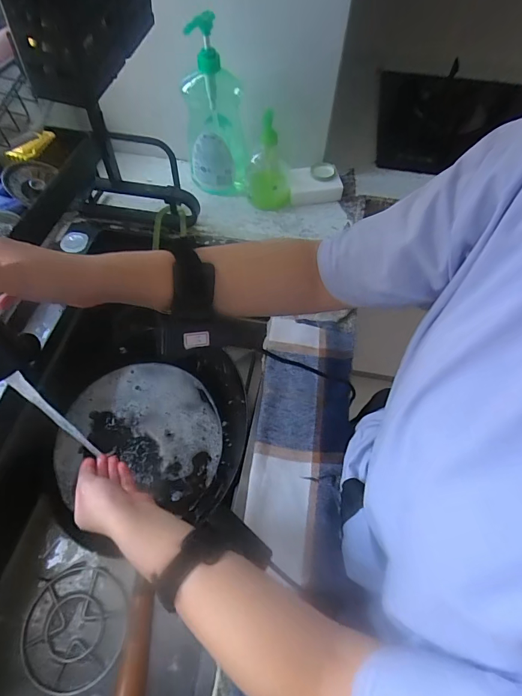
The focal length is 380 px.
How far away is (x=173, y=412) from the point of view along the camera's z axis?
69.4 cm

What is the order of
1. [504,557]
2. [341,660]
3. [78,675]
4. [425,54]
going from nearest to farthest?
1. [504,557]
2. [341,660]
3. [78,675]
4. [425,54]

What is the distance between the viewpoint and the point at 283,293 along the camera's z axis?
1.212 feet

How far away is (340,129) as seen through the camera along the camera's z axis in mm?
1282

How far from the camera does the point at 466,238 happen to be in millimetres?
258

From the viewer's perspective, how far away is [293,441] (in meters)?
0.509

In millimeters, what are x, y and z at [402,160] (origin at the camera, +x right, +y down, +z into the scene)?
(311, -414, 847)

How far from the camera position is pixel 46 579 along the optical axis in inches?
23.22

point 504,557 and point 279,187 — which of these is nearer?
point 504,557

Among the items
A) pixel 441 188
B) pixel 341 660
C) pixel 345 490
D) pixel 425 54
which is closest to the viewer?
pixel 341 660

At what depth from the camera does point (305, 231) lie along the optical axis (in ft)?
2.354

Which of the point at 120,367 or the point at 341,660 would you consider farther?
the point at 120,367

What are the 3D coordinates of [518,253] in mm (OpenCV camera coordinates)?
(151, -56, 228)

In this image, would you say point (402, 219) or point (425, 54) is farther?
point (425, 54)

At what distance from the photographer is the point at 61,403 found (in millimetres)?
682

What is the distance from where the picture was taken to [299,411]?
0.529 m

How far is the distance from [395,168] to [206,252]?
26.33 inches

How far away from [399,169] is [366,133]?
2.206ft

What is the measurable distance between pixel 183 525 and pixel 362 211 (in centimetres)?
65.3

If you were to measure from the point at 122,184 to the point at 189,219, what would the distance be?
5.05 inches

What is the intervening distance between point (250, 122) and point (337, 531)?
0.687 metres

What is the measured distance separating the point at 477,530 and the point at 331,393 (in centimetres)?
32.6

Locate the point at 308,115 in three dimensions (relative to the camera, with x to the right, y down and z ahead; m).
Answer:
(0.094, -0.461, 0.754)
